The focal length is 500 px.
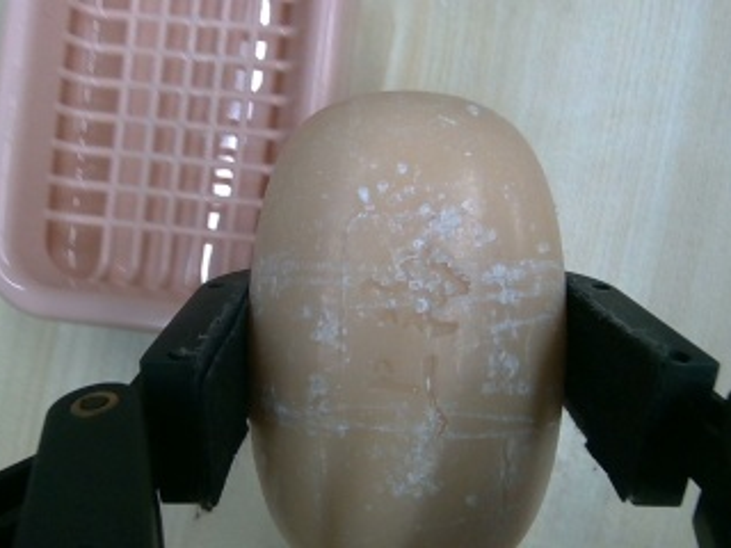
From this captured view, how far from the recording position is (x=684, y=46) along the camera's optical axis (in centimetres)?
15.2

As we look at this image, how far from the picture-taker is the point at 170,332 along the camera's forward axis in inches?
2.91

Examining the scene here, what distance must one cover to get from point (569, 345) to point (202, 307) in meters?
0.064

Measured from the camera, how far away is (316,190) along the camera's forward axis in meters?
0.077

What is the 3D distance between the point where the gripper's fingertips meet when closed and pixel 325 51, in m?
0.064

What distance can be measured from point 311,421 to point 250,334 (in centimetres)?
1.9

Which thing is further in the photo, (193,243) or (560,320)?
(193,243)

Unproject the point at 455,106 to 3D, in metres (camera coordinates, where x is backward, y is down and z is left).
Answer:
(-0.083, -0.028, -0.015)

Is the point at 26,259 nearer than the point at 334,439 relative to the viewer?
No

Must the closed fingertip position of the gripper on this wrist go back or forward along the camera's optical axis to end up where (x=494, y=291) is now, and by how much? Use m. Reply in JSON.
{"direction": "back", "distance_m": 0.038}

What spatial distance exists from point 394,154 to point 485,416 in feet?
0.139

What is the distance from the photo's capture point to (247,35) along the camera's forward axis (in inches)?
5.56

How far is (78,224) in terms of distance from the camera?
137 mm

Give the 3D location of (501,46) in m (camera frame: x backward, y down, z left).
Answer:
(-0.153, -0.070, -0.042)

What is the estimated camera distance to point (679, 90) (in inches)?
6.00

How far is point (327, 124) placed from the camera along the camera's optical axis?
82mm

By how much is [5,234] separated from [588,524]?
185mm

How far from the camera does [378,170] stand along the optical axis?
76mm

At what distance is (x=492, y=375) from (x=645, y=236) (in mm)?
106

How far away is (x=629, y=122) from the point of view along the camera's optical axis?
0.501 ft

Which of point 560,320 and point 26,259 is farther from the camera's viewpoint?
point 26,259

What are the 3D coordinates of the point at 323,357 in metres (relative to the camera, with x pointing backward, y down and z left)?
(-0.075, 0.013, 0.006)

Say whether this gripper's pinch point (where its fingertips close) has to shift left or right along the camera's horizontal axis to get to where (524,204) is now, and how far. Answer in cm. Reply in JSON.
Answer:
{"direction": "right", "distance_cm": 1.7}

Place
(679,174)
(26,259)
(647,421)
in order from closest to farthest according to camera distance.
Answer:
(647,421) < (26,259) < (679,174)

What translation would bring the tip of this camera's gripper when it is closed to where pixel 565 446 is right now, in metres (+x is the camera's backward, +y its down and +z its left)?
(-0.040, 0.046, -0.054)

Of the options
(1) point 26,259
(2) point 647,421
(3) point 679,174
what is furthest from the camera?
(3) point 679,174
